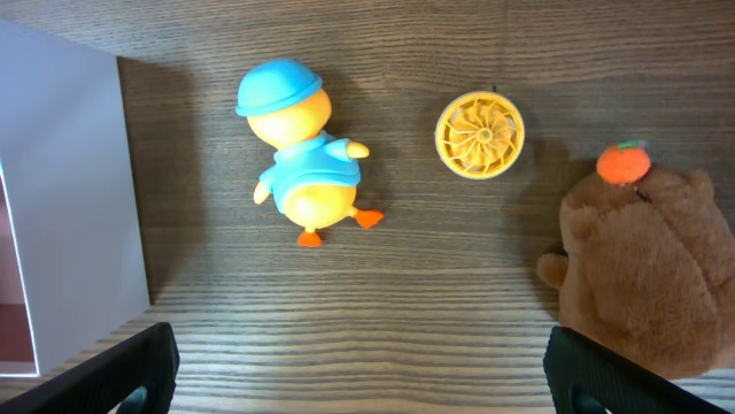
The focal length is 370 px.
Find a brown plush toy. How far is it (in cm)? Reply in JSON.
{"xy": [644, 276], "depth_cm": 17.5}
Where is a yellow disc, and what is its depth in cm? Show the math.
Location: (480, 131)
Edge pixels: (449, 166), (511, 104)
Size in pixels = √((511 - 449)² + (166 - 104)²) = 88 px
Real size ≈ 5.0 cm
Distance = focal length · real size / size in pixels = 370 · 5.0 / 88 = 21.0 cm
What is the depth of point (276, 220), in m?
0.268
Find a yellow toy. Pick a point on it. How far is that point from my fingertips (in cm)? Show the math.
Where the fingertips would meet: at (363, 342), depth ≈ 9.5 cm
Yellow toy: at (312, 178), depth ≈ 21.2 cm
Forward = object depth - fingertip depth = 21.2 - 9.5 = 11.7 cm
Right of the fingertips ≈ -2.9 cm
Down from the fingertips ≈ -5.0 cm
Distance = √(forward² + right² + down²) = √(11.7² + (-2.9)² + (-5.0)²) = 13.0 cm
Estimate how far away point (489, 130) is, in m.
0.216
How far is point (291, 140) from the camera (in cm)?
22.3
